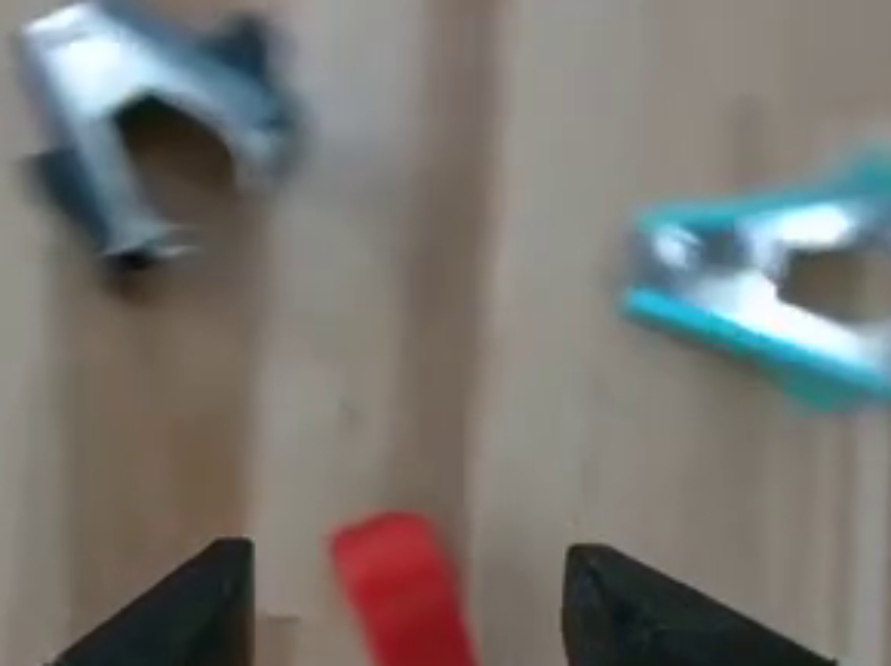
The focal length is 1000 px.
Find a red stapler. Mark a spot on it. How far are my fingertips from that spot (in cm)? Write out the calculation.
Where the fingertips would meet: at (415, 605), depth ≈ 11.0 cm
Red stapler: at (404, 618), depth ≈ 17.6 cm
Forward = object depth - fingertip depth = 17.6 - 11.0 = 6.6 cm
Right of the fingertips ≈ 0.4 cm
Down from the fingertips ≈ 1.4 cm
Total distance = sqrt(forward^2 + right^2 + down^2) = sqrt(6.6^2 + 0.4^2 + 1.4^2) = 6.8 cm
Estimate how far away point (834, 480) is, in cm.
20.6
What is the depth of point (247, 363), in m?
0.20
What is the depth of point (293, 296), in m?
0.20
